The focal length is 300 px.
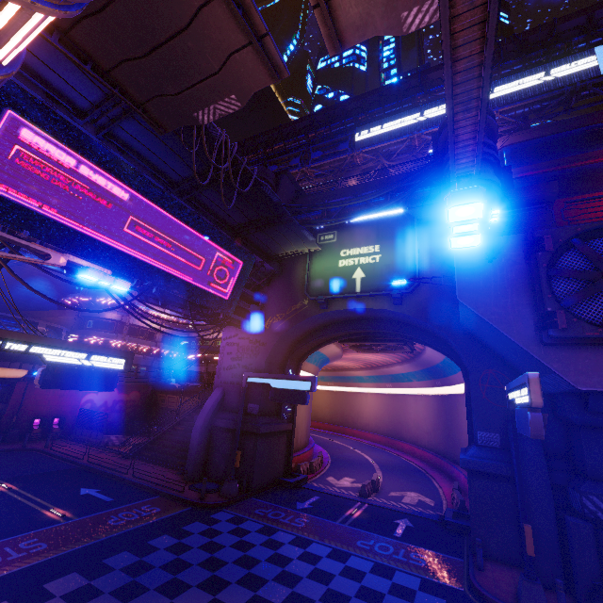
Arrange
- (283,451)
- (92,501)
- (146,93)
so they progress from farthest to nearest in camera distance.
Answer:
1. (283,451)
2. (92,501)
3. (146,93)

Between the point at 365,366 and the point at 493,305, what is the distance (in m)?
38.4

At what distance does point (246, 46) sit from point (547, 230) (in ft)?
38.4

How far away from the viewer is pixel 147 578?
10180 mm

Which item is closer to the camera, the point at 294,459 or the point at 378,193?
the point at 378,193

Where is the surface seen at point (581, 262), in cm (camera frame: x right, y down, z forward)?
(1003, -140, 1079)

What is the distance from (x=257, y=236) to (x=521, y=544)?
20182 millimetres

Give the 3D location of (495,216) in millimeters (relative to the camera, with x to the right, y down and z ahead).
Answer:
(6683, -2943, 10406)

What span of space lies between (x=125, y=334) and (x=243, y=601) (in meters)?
33.8

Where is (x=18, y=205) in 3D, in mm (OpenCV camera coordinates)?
(-9743, -3291, 10375)

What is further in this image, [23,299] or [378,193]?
[23,299]

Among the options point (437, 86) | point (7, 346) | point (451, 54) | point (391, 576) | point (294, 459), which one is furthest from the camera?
point (437, 86)

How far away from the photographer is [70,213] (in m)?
11.6

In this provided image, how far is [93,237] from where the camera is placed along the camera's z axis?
1245 cm

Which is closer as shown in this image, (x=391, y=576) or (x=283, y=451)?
(x=391, y=576)

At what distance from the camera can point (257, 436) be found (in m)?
20.2

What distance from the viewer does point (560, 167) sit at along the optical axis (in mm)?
31453

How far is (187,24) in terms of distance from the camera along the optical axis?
5.75 m

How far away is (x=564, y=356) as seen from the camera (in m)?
10.6

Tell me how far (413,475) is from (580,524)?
20.0 metres

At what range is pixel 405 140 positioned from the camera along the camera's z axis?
40.6 m

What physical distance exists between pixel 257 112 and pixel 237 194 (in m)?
73.6

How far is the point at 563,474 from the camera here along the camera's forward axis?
42.1 feet
